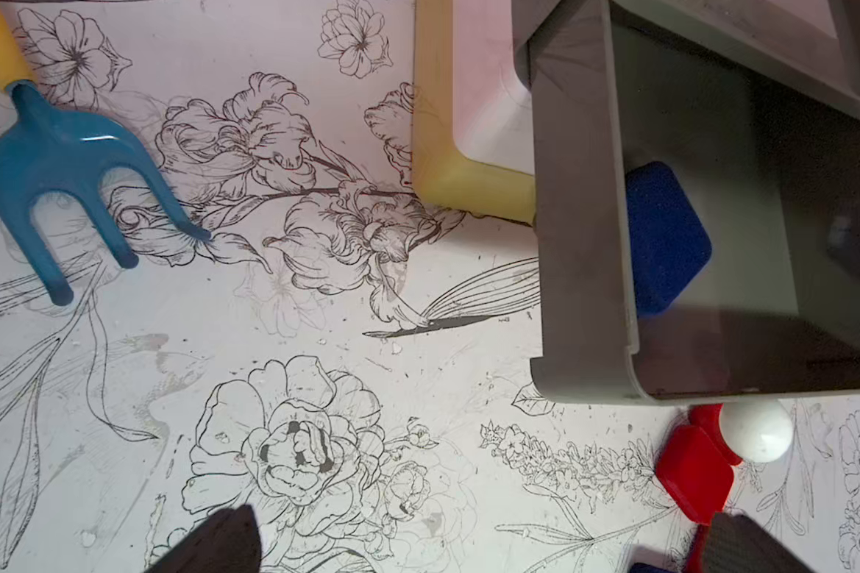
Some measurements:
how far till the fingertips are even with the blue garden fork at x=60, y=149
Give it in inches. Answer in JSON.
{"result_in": 7.7}
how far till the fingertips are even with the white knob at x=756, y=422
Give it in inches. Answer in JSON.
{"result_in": 3.9}
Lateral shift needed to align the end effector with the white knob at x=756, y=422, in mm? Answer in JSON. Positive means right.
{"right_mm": 118}
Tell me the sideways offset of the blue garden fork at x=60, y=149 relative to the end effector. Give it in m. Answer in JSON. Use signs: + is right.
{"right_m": -0.225}
